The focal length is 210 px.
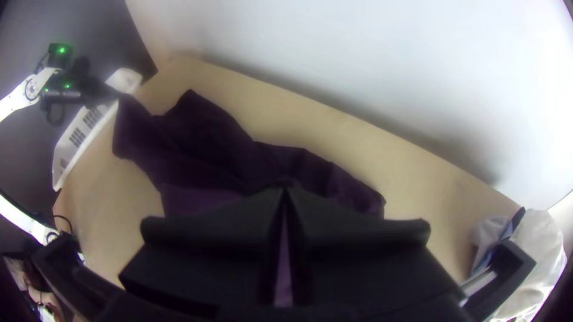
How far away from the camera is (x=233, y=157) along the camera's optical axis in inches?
13.49

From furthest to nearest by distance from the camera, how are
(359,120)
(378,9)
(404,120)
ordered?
(404,120) > (359,120) > (378,9)

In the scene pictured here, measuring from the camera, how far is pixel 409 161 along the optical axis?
33.6cm

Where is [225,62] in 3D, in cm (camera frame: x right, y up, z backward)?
(-22.9, 27.7, -71.0)

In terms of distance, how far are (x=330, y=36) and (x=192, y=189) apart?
0.42m

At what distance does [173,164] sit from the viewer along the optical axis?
0.33 m

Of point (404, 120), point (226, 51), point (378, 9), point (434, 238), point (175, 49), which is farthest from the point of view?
point (175, 49)

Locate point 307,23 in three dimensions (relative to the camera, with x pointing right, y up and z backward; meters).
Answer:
(0.047, 0.261, -0.420)

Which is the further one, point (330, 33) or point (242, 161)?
point (330, 33)

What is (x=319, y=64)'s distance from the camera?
19.63 inches

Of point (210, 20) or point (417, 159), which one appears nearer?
point (417, 159)

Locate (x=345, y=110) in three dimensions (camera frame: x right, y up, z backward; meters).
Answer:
(0.166, 0.077, -0.569)

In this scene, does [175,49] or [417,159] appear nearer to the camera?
[417,159]

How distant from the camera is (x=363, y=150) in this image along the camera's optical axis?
0.36m

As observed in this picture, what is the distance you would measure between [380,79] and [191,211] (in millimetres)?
471

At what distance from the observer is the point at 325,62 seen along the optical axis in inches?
19.01

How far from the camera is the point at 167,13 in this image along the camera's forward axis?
2.162 feet

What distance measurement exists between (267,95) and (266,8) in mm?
228

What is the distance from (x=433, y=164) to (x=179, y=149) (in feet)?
1.63

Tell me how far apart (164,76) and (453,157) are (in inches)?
36.39

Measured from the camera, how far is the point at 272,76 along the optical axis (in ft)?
2.08

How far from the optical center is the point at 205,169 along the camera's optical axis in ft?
1.08

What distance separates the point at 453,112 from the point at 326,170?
1.132ft
